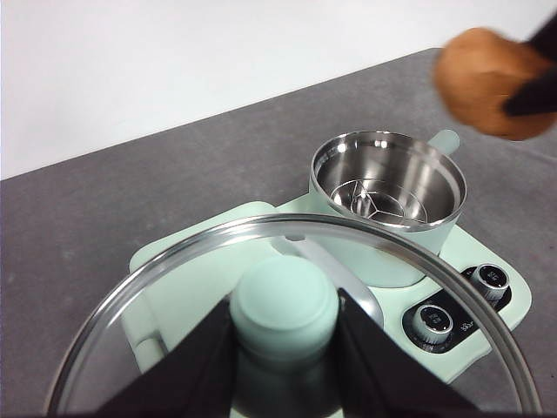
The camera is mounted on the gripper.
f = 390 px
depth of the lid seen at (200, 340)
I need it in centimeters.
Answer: 9.1 cm
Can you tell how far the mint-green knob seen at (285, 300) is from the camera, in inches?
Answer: 4.2 in
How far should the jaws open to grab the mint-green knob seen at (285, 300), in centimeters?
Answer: 2.8 cm
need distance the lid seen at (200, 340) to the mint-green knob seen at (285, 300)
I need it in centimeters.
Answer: 2.5 cm
